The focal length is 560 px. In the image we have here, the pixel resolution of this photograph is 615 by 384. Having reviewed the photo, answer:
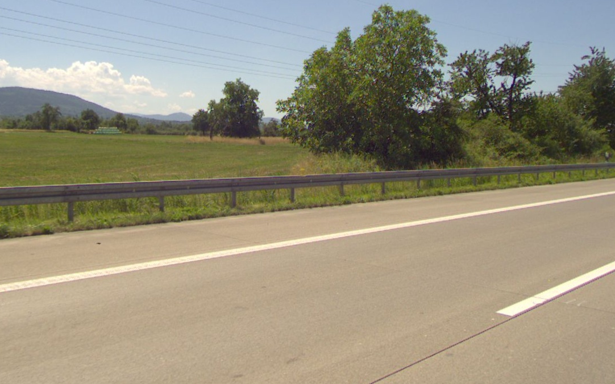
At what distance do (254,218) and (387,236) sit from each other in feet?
9.63

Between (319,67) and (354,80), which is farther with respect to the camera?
(354,80)

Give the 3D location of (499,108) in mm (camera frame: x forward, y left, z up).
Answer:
(53613, -17193, 7358)

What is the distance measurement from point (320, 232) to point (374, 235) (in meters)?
0.89

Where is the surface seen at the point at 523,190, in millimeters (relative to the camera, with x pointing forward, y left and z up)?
(19883, -7074, 83)

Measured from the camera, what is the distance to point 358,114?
3943cm

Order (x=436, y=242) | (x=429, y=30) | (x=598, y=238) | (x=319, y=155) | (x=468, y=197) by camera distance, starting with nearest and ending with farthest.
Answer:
(x=436, y=242) → (x=598, y=238) → (x=468, y=197) → (x=319, y=155) → (x=429, y=30)

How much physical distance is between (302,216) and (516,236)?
4.03 m

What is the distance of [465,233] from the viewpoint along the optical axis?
32.8 feet

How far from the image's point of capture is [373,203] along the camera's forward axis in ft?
48.3

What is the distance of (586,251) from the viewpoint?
28.4ft

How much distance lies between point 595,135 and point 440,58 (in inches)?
1287

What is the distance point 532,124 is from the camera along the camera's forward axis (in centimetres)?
5384

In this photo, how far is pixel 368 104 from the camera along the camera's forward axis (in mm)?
33645

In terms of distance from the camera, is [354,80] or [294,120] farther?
[354,80]

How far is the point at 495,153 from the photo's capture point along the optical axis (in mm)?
42467

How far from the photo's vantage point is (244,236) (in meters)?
9.11

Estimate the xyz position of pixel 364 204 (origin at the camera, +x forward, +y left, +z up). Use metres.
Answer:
(14.37, -1.38, -0.29)

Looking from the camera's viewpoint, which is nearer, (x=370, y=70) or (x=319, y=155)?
(x=319, y=155)

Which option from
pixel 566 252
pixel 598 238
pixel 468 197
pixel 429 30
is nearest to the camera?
pixel 566 252

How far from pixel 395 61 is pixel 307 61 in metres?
6.18

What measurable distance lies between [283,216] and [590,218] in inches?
245

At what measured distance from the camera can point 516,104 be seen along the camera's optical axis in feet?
168
